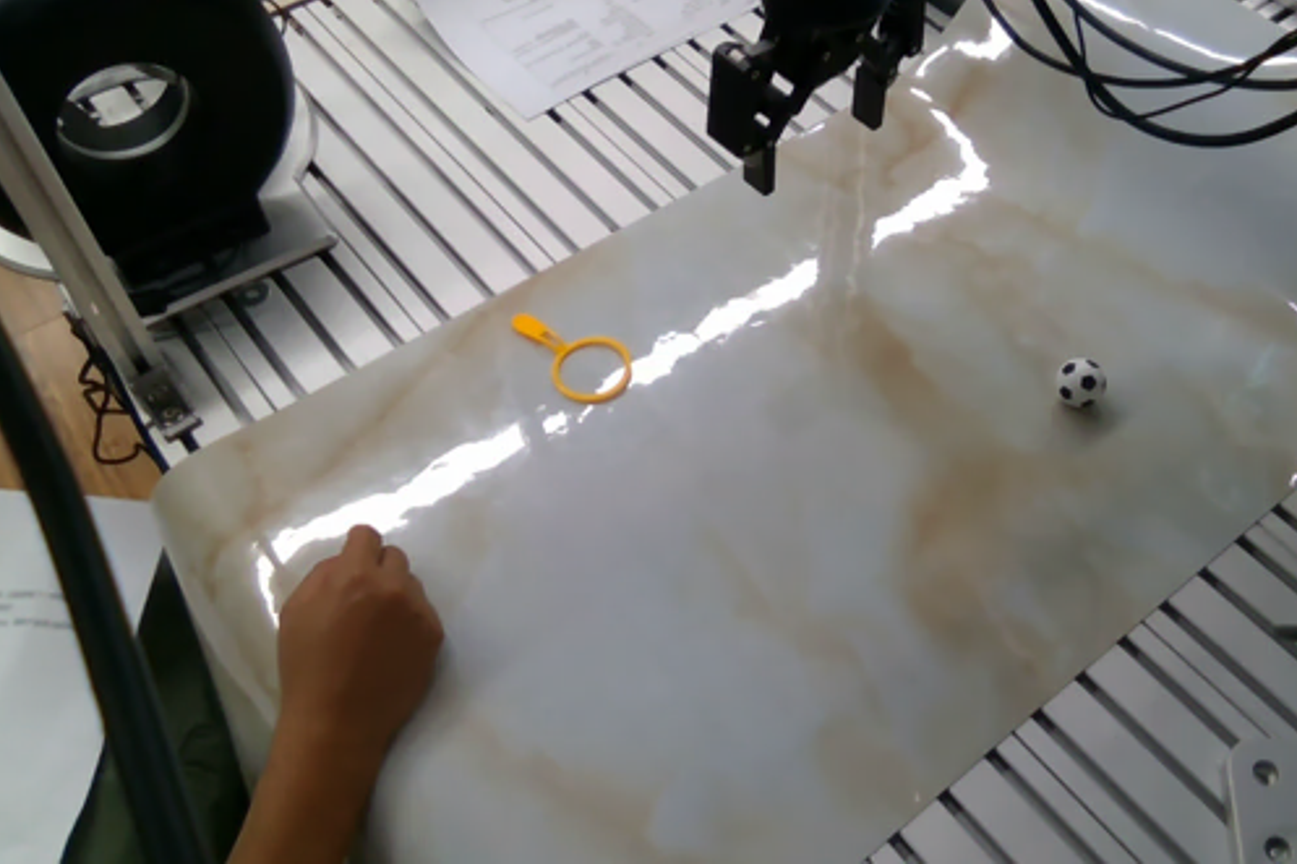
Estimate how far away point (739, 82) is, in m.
0.642
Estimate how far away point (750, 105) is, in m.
0.656
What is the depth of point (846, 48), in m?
0.685
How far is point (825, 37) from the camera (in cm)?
66.6
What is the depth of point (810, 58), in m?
0.663
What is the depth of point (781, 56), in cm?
65.2
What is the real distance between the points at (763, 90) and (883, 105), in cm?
9.9
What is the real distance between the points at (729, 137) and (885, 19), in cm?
13.4
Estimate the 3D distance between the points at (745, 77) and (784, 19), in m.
0.037
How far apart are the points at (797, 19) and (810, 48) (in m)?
0.030
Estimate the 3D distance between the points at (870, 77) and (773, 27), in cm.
10.7
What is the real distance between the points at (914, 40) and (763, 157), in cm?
11.9
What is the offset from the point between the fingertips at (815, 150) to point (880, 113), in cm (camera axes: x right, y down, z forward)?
4.1, -2.4, 0.4
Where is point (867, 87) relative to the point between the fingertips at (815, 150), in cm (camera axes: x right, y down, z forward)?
3.2, -3.8, -0.3
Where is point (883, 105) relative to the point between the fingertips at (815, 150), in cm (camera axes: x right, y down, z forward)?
4.2, -2.8, 0.1
